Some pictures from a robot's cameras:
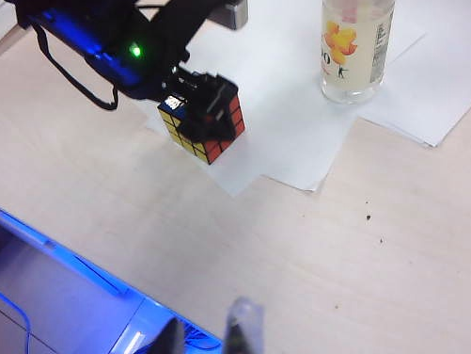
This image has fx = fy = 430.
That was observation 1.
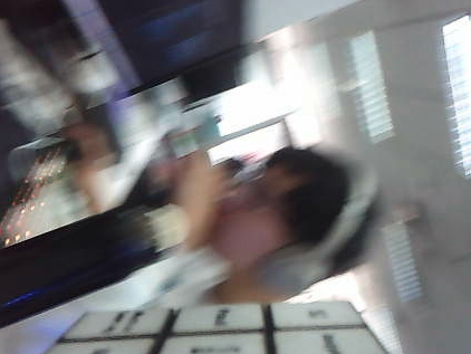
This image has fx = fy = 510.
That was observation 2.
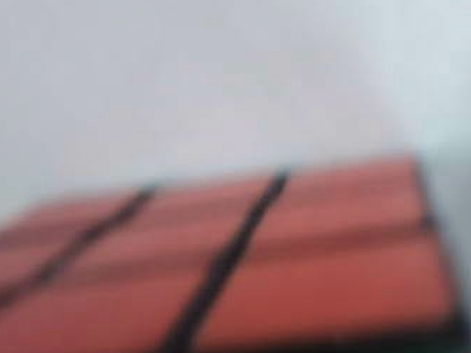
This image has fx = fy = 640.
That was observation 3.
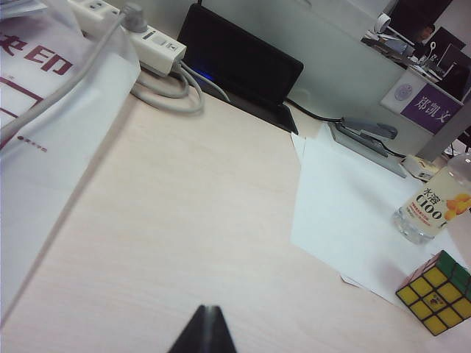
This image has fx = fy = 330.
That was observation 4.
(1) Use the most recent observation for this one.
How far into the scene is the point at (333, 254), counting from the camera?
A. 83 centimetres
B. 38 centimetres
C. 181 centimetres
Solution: B
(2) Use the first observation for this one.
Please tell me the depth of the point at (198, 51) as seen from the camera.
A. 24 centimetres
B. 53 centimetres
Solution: B
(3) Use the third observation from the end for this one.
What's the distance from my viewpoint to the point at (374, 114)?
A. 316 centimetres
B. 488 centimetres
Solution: B
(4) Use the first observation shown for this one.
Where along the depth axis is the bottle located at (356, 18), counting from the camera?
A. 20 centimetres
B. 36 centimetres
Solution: B
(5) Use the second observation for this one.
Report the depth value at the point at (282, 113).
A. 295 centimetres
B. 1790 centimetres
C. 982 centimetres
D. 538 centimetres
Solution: D
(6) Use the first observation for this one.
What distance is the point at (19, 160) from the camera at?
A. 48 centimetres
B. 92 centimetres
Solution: A
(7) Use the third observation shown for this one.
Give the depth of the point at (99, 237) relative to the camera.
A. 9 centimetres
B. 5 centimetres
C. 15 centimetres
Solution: A
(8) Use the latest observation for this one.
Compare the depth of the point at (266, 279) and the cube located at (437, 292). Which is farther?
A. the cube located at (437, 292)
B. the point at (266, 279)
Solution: A
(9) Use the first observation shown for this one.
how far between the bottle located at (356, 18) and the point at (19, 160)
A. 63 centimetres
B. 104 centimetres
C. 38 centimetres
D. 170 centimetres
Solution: C
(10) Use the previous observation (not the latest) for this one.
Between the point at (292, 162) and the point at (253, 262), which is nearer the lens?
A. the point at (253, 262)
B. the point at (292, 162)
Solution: A
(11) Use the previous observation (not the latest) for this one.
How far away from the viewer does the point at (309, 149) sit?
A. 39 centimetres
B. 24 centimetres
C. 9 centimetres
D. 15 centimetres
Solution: C
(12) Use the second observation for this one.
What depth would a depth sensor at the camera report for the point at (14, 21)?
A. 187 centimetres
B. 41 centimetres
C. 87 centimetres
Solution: C
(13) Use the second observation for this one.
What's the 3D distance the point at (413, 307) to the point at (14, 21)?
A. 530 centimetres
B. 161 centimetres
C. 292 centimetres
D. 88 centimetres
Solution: A
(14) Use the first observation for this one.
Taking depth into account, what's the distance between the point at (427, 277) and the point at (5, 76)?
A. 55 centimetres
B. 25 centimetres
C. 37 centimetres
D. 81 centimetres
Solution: A
